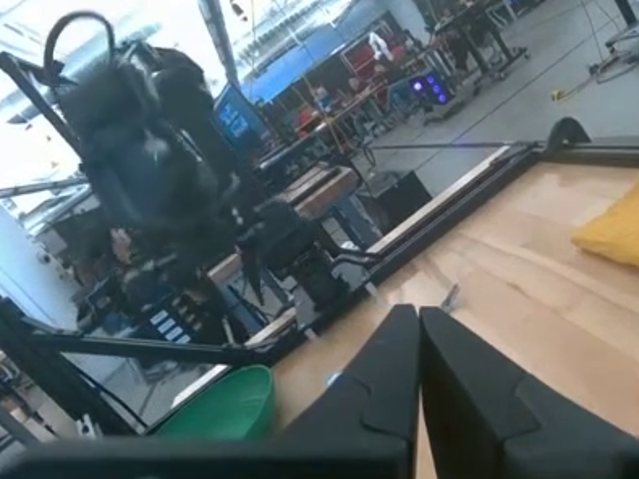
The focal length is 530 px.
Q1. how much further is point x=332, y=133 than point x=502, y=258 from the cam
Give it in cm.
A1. 444

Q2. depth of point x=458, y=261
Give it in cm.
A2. 65

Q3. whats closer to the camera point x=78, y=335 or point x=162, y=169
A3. point x=162, y=169

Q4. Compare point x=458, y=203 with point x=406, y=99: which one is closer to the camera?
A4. point x=458, y=203

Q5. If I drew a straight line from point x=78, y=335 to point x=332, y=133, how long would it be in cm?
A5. 443

